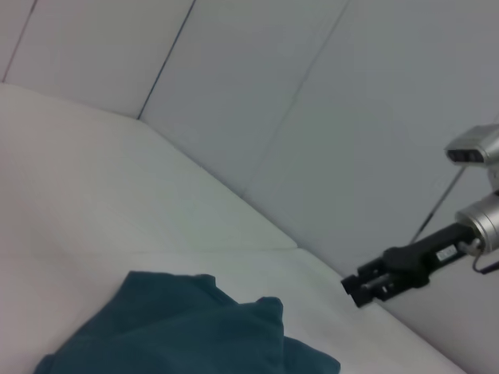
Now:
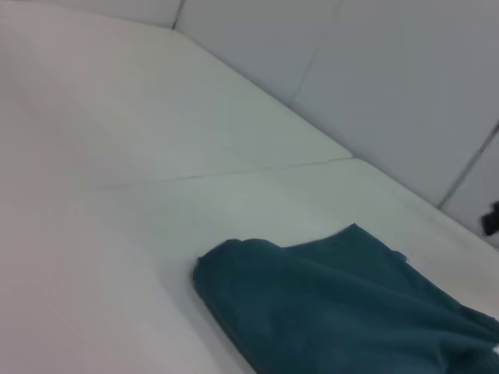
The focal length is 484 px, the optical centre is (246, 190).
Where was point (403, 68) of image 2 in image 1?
[342, 169]
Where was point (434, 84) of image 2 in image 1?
[368, 186]
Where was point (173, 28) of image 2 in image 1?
[138, 118]
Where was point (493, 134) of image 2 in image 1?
[419, 233]
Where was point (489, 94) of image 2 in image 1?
[415, 197]
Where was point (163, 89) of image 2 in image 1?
[121, 172]
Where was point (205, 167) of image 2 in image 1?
[153, 245]
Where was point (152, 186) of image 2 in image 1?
[100, 258]
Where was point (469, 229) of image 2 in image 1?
[400, 321]
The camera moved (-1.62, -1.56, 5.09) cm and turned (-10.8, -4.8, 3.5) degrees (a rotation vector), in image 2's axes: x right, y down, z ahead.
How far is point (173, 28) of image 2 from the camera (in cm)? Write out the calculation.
In image 1: (138, 118)
Lens distortion: small
Corrected for the turn = (138, 118) rotated by (10.8, 4.8, -3.5) degrees = (169, 29)
Shift in x = 169 - 173 = -4 px, too small to triangulate
Estimated depth: about 119.2 cm
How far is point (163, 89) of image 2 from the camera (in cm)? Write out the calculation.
In image 1: (121, 172)
Lens distortion: small
Corrected for the turn = (121, 172) rotated by (10.8, 4.8, -3.5) degrees = (157, 87)
Shift in x = 157 - 163 = -6 px, too small to triangulate
Estimated depth: about 81.1 cm
